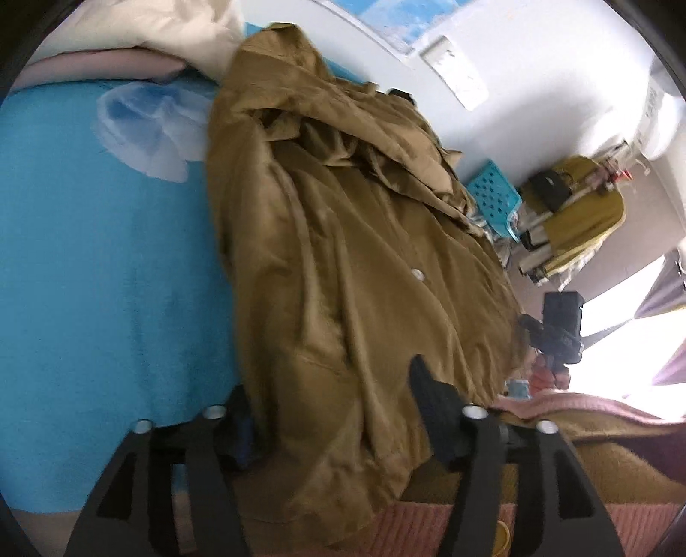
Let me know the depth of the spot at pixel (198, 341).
99 mm
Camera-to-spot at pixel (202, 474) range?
46 mm
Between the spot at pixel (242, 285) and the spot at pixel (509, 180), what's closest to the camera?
the spot at pixel (242, 285)
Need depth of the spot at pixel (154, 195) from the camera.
105 mm
